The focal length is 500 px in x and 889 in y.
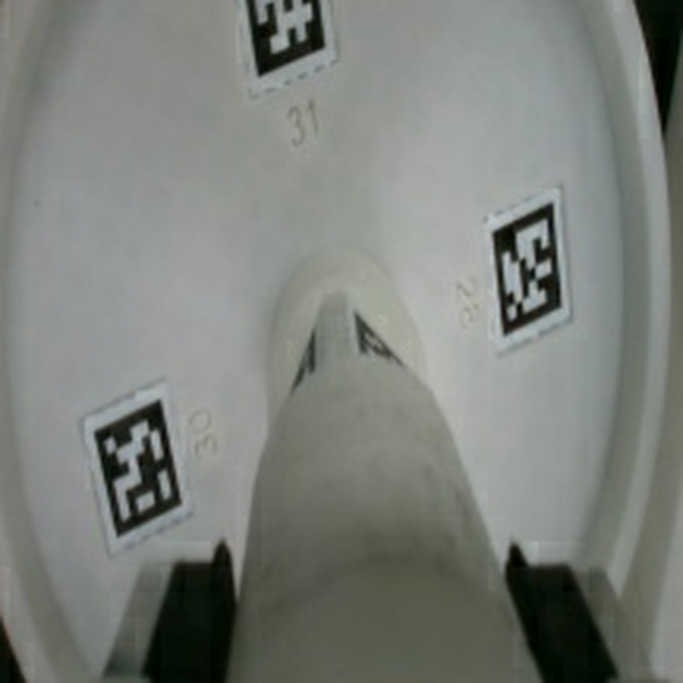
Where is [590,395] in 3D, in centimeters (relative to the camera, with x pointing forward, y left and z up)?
(16.9, -8.4, -1.0)

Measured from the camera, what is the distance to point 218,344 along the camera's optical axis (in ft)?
0.50

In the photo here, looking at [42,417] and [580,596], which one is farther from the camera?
[42,417]

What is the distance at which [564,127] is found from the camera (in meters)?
0.16

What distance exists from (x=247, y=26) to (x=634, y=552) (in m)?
0.16

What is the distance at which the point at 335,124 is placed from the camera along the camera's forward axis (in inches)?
5.81

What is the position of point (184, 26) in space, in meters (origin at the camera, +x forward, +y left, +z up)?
(0.139, 0.044, 0.049)

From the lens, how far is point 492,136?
154 mm

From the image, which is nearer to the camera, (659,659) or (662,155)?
(662,155)

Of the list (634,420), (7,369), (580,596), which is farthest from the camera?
(634,420)

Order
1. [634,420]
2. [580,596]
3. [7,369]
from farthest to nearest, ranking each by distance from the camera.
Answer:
[634,420], [7,369], [580,596]

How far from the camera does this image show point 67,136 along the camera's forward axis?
138 mm

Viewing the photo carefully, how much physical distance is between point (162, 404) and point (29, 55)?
0.206 ft

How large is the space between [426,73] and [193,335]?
0.272ft

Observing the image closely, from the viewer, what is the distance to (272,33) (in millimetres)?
142

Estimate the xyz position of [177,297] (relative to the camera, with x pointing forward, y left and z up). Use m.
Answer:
(0.149, 0.049, 0.007)

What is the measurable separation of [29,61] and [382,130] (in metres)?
0.10

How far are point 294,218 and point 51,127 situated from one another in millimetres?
68

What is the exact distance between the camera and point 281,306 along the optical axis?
0.497 ft

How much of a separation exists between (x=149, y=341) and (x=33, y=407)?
0.04 m

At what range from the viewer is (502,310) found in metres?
0.16

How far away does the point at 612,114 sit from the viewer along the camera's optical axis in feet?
0.51

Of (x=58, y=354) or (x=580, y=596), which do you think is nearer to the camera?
(x=580, y=596)
